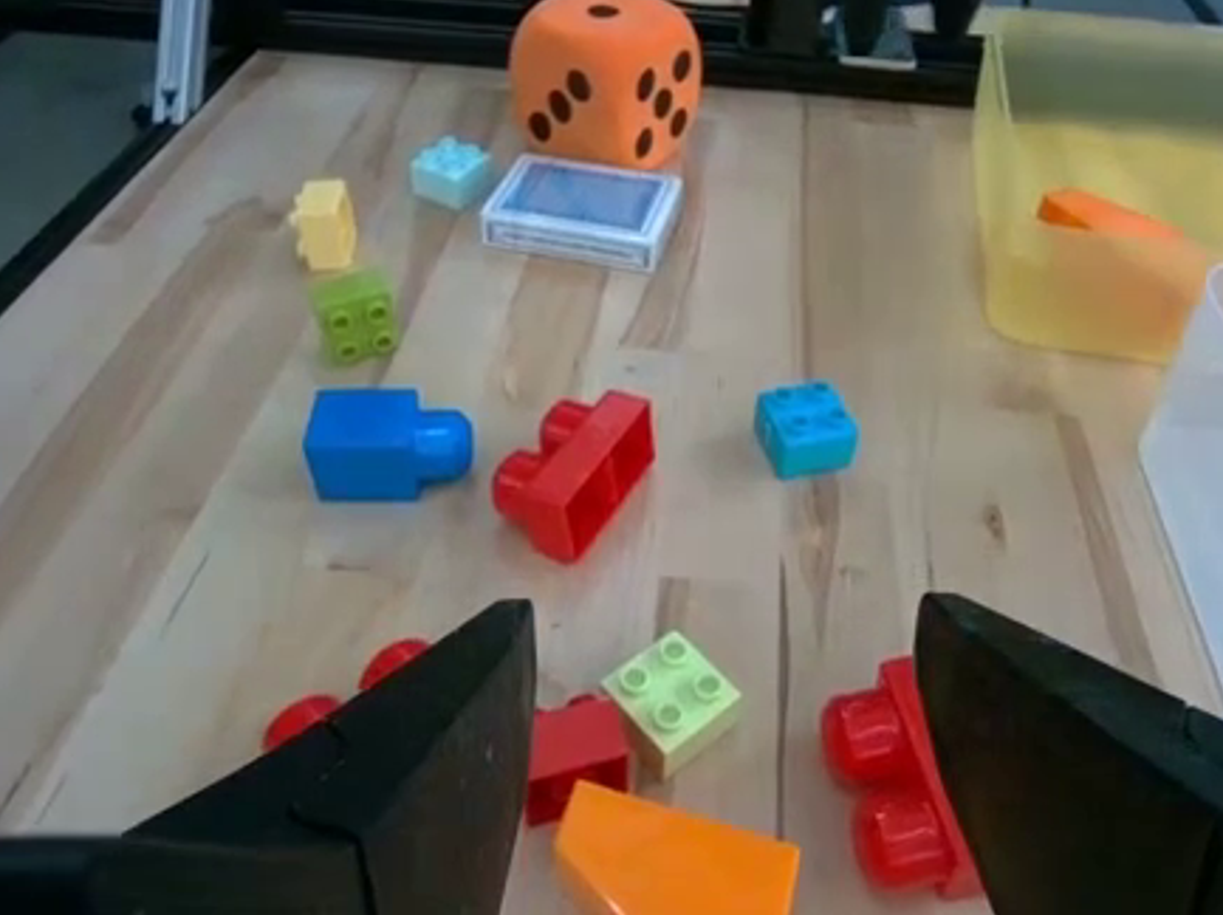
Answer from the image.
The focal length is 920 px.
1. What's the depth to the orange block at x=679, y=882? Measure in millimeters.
The camera is 232 millimeters from the orange block at x=679, y=882.
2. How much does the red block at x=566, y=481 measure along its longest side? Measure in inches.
It's about 2.6 inches long.
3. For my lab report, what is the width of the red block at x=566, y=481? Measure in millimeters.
About 42 millimeters, judging by the image.
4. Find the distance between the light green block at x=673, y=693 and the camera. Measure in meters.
It's about 0.282 meters away.
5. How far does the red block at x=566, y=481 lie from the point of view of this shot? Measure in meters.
It's 0.324 meters away.
